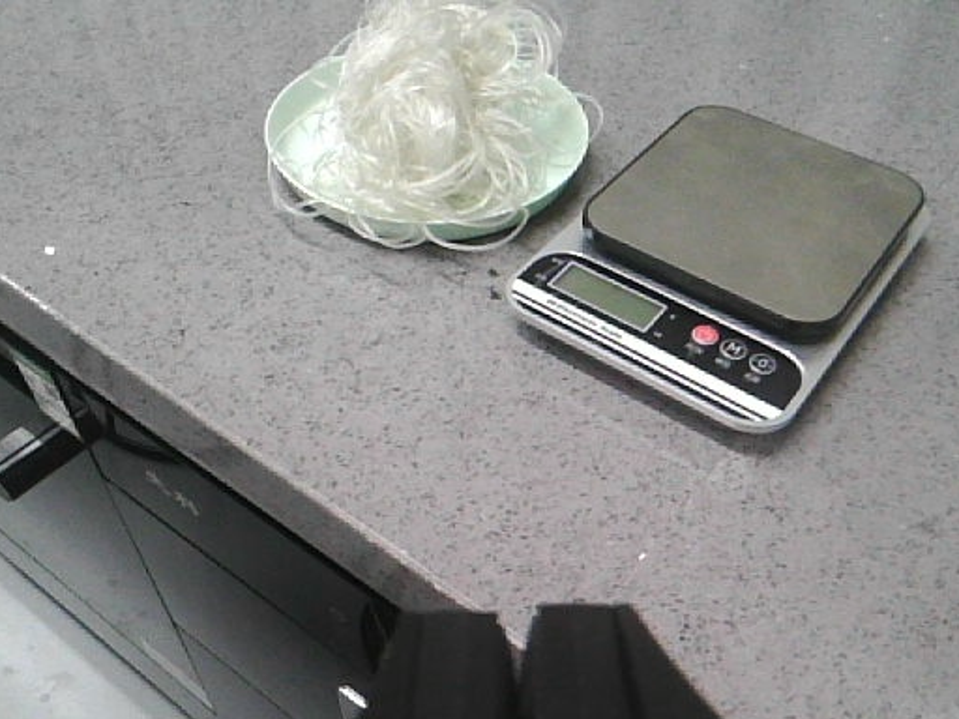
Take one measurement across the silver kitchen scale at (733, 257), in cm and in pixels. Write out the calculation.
True span: about 14.0 cm
Edges: (602, 189), (858, 322)
Span in the image = sqrt((858 - 602)^2 + (322 - 189)^2) = 288 px
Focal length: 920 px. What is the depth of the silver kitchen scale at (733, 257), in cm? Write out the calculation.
Depth = focal length * true span / span in the image = 920 * 14.0 / 288 = 44.7 cm
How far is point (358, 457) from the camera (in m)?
0.40
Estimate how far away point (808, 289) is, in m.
0.43
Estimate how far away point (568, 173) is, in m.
0.51
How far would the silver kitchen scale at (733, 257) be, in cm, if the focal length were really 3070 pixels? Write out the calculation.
Depth = focal length * true span / span in the image = 3070 * 14.0 / 288 = 149.2 cm
